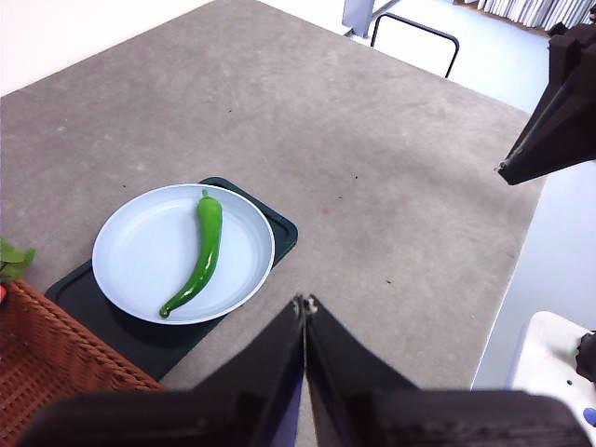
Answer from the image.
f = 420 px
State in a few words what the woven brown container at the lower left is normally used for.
Holding or carrying items

I need the actual distance from point (83,225) to the plate at (141,260), not the on-screen one. Answer in meters. Leave out the unit.
0.094

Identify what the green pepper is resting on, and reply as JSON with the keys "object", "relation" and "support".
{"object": "green pepper", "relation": "on", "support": "plate"}

does the camera sit more than 0.05 metres from point (285,347)
Yes or no?
yes

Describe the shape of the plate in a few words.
Round

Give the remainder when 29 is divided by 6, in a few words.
Five

